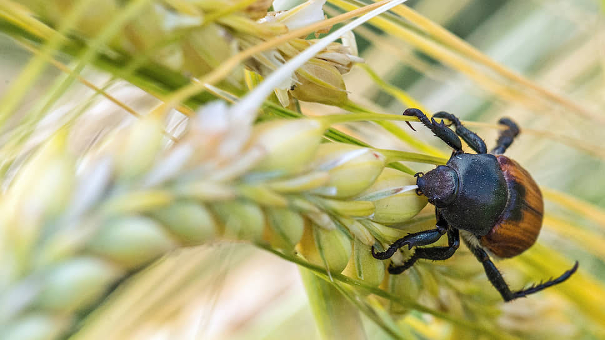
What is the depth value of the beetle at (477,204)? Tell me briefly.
Around 5.8 centimetres.
